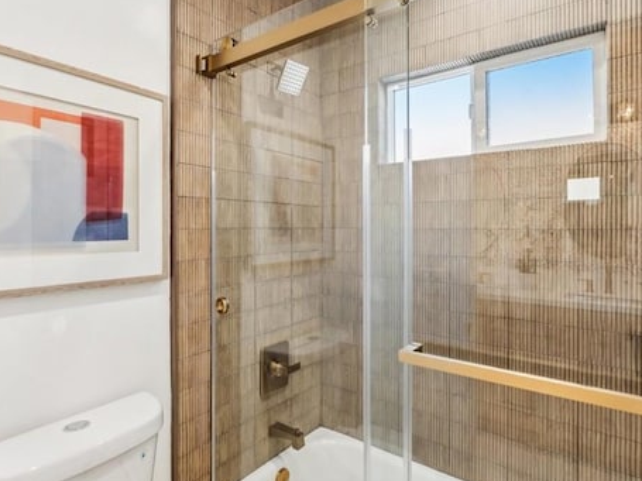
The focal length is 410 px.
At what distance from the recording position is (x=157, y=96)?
131cm

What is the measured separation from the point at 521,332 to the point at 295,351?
0.73 meters

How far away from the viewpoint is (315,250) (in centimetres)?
139

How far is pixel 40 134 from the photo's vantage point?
1057 mm

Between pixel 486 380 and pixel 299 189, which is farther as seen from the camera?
pixel 299 189

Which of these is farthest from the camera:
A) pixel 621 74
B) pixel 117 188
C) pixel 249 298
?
pixel 249 298

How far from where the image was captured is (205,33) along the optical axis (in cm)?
146

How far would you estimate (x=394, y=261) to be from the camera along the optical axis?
49.8 inches

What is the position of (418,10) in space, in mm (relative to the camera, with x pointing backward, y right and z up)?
(-1109, 270, 637)

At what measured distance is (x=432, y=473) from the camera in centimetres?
139

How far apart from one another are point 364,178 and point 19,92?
920 mm

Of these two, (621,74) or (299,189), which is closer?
(621,74)

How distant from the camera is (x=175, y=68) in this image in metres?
1.37

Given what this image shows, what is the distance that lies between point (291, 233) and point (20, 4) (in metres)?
0.94

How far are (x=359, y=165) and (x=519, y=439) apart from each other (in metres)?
1.01

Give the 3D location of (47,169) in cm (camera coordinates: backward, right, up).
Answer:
(-107, -70, 18)

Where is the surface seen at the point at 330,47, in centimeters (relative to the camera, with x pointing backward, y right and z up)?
(-129, 3, 62)

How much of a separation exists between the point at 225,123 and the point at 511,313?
1.15 metres

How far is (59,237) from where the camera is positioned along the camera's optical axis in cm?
110

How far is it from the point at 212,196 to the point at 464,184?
88 cm

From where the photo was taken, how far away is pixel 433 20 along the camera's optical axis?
44.8 inches

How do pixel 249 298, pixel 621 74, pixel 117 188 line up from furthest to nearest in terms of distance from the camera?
pixel 249 298 → pixel 117 188 → pixel 621 74

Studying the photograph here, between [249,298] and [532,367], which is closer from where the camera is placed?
[532,367]
